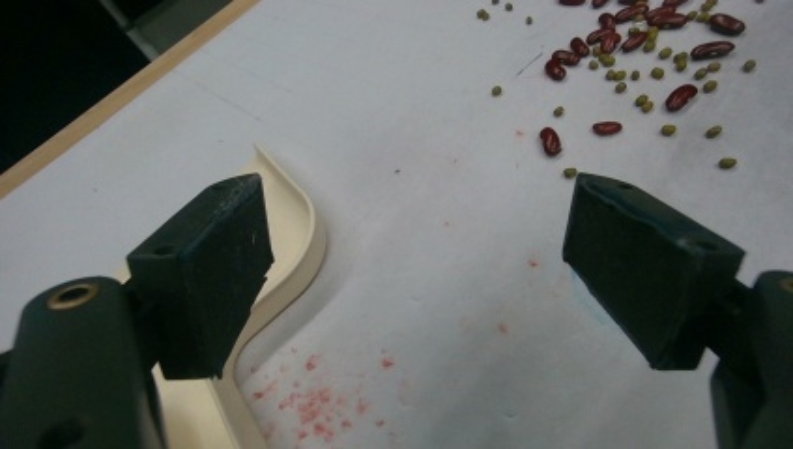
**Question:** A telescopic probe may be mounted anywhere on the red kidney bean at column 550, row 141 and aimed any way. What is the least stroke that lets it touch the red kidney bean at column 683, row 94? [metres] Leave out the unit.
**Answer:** 0.048

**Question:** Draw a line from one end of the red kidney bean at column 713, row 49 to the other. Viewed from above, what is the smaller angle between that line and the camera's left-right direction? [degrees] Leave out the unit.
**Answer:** 8

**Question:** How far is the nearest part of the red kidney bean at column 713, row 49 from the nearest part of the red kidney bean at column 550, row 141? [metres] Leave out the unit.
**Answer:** 0.075

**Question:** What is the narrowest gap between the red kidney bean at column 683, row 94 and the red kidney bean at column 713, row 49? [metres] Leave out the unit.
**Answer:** 0.021

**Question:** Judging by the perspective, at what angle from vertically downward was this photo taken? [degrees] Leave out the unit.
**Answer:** 38

